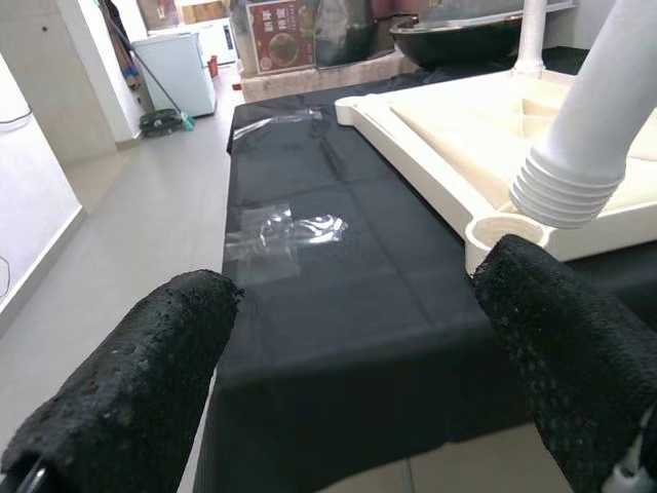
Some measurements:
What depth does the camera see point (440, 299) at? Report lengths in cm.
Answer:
31.9cm
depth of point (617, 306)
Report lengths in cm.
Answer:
7.2cm
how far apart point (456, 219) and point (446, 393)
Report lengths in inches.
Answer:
6.0in
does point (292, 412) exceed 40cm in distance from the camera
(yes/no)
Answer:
no
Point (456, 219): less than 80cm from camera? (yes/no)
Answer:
yes
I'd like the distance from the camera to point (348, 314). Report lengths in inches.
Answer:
12.4in
